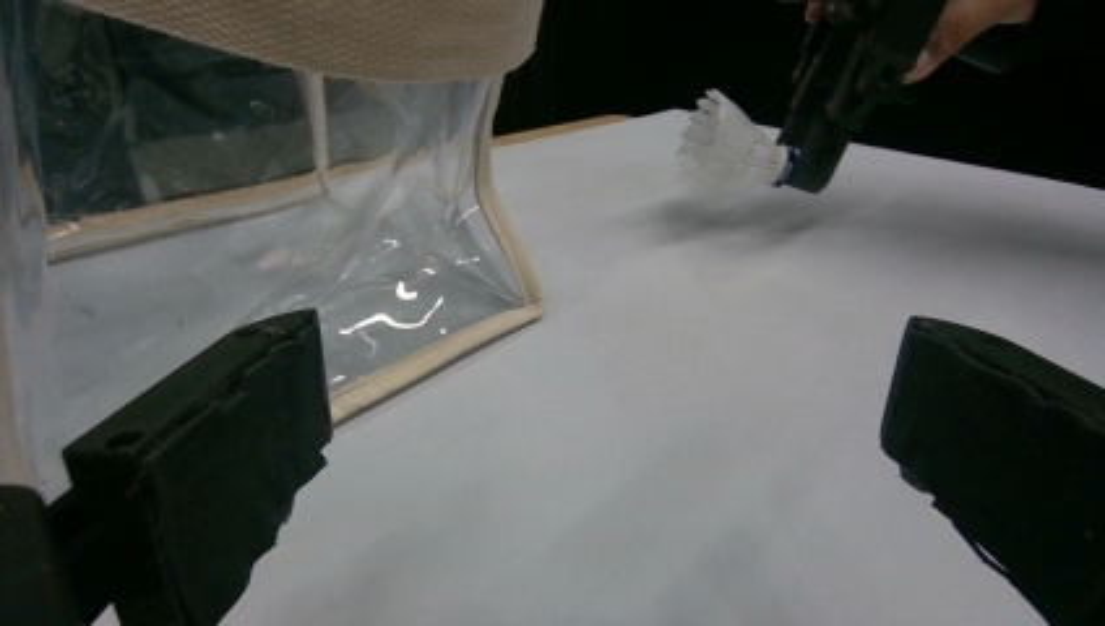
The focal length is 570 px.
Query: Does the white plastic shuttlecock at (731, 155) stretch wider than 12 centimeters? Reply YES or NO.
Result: NO
